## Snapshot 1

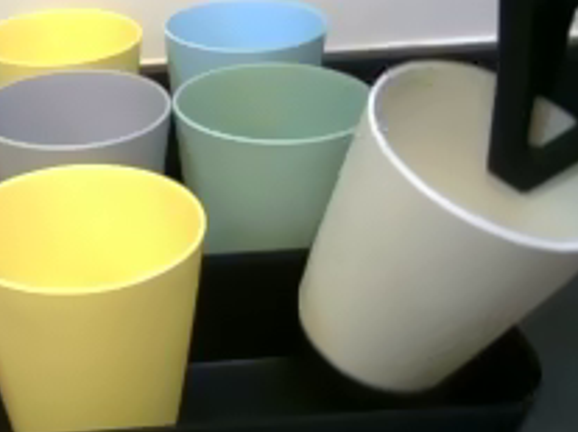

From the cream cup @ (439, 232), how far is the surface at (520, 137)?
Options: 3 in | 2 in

2 in

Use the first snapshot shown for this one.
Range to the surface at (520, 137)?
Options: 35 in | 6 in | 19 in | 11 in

11 in

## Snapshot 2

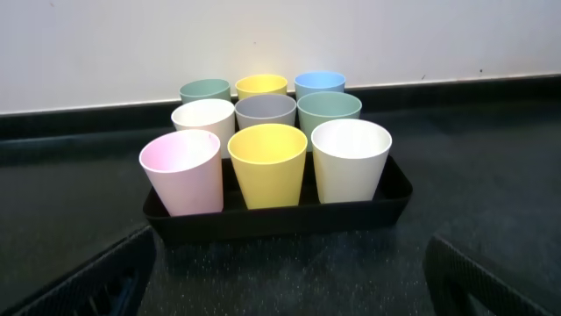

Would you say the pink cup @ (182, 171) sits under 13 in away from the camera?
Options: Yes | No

Yes

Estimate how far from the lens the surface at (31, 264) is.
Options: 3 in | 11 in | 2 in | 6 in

11 in

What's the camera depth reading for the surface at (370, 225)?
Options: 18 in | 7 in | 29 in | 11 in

11 in

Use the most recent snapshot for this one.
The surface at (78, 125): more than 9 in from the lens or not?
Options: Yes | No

Yes

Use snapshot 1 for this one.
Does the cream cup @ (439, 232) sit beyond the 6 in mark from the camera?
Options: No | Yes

Yes

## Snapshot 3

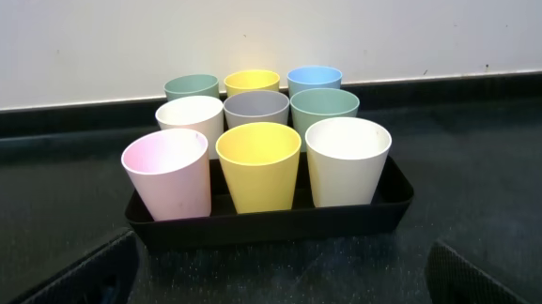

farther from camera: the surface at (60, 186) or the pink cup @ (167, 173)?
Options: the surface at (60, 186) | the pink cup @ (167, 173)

the surface at (60, 186)

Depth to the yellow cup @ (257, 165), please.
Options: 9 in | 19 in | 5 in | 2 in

9 in

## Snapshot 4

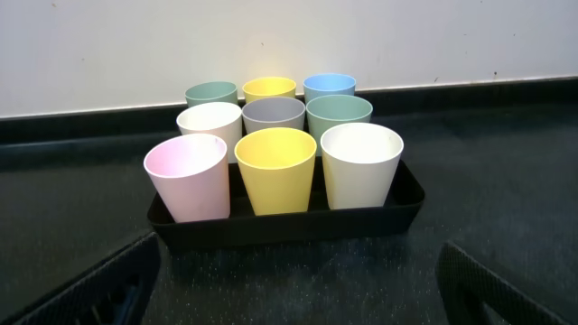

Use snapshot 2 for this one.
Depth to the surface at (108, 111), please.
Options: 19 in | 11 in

19 in

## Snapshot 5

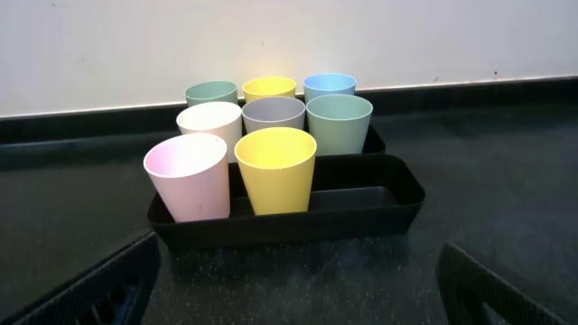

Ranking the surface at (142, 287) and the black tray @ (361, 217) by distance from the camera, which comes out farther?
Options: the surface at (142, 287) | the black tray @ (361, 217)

the black tray @ (361, 217)

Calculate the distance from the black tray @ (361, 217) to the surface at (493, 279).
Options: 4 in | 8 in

8 in

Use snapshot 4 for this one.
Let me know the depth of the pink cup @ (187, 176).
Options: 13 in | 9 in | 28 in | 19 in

9 in

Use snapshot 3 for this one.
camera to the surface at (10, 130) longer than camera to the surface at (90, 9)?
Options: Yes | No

Yes

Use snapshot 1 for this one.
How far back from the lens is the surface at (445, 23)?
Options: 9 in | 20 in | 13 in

20 in

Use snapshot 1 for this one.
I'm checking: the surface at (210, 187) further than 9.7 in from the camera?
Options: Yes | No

Yes

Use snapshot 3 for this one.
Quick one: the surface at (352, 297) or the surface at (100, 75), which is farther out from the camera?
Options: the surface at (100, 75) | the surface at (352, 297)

the surface at (100, 75)

